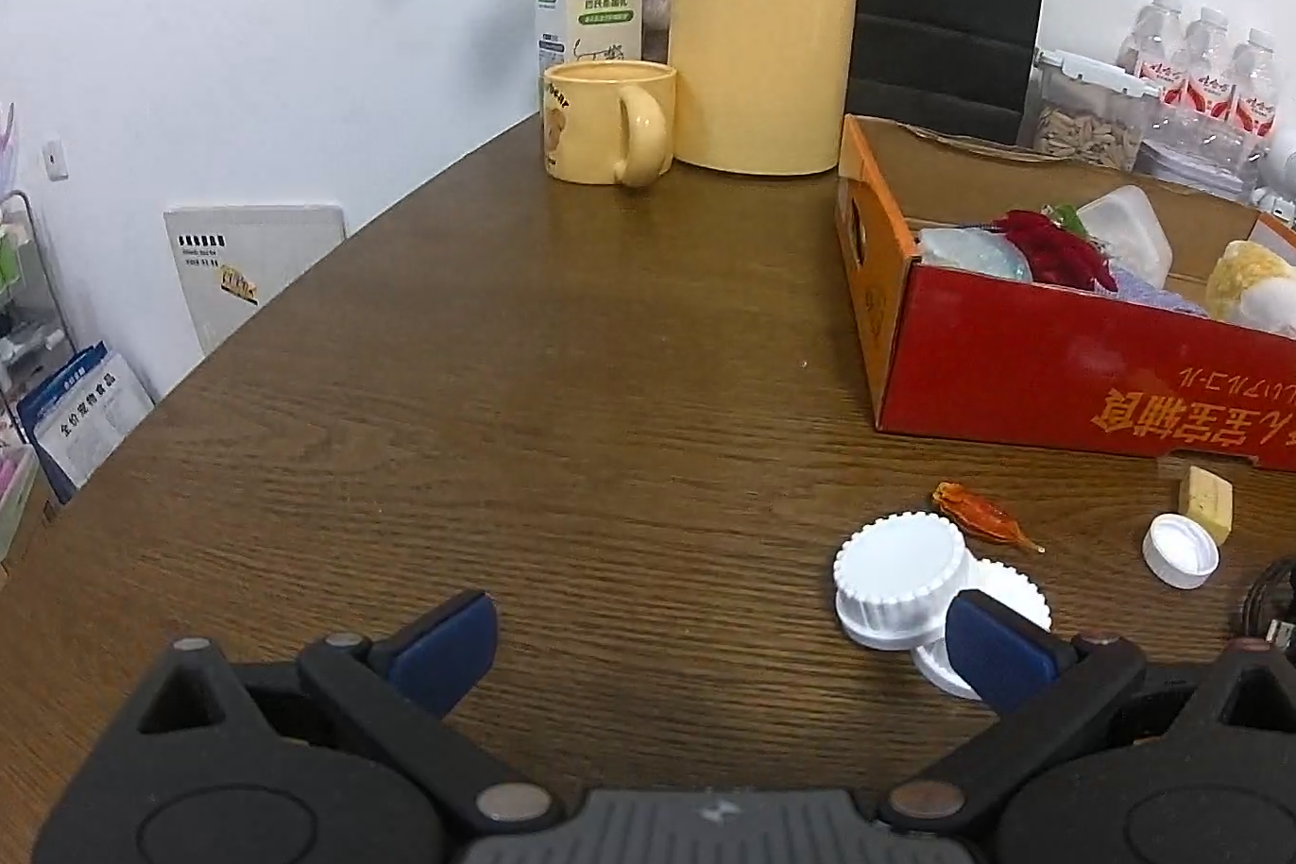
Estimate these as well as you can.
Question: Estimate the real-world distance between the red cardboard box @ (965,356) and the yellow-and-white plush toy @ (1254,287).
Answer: approx. 212 mm

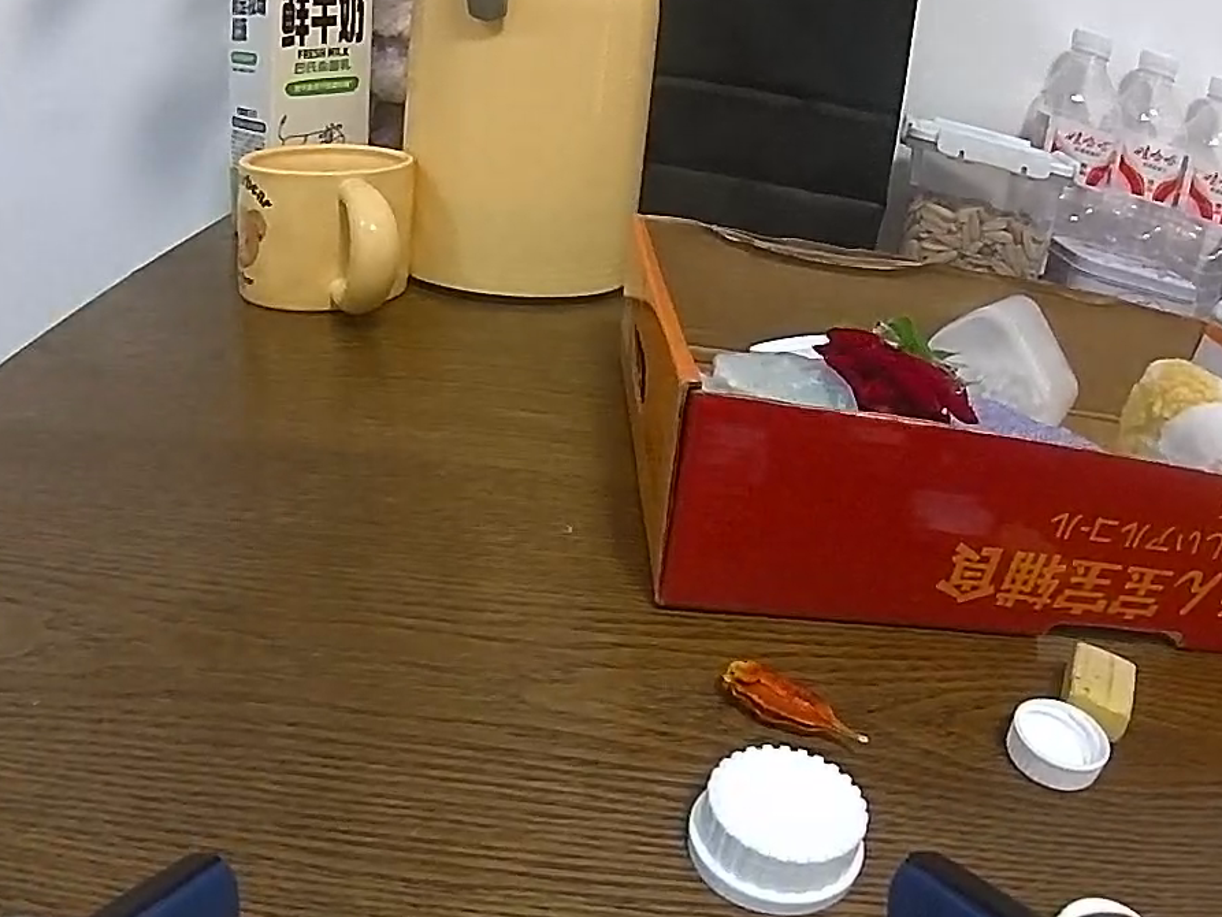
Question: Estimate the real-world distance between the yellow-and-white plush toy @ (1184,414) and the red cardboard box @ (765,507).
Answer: approx. 213 mm

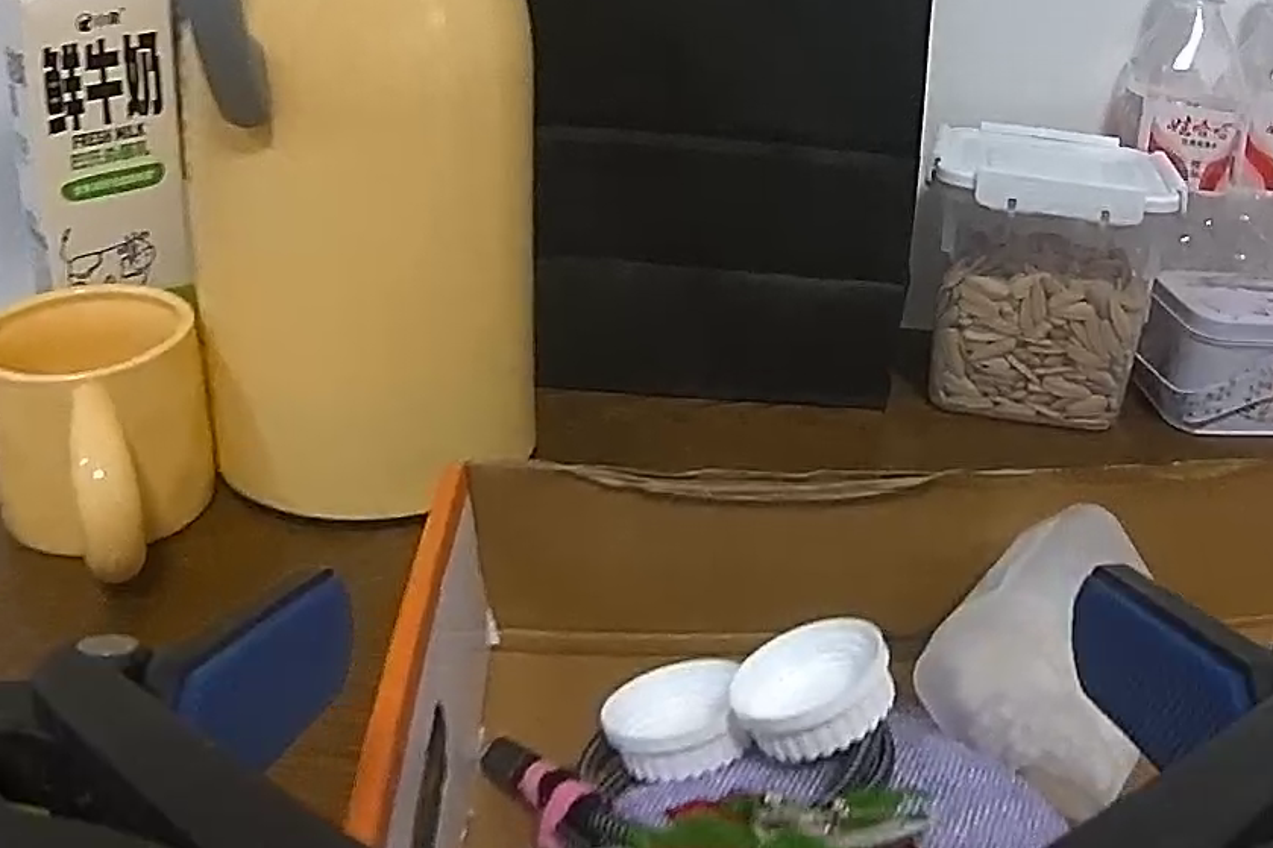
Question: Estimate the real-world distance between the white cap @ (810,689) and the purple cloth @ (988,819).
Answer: approx. 54 mm

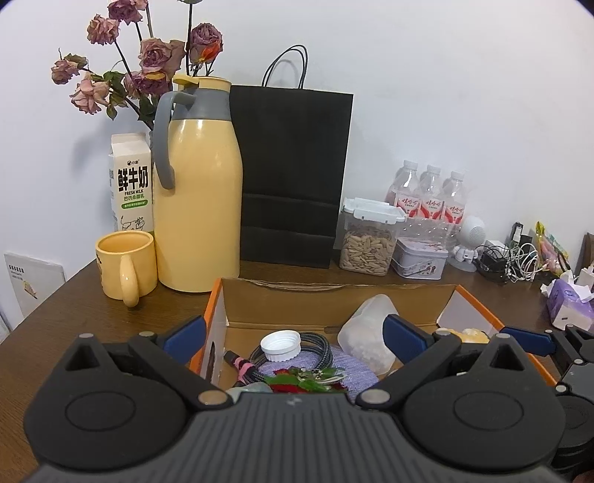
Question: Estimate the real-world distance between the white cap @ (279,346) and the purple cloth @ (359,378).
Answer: approx. 84 mm

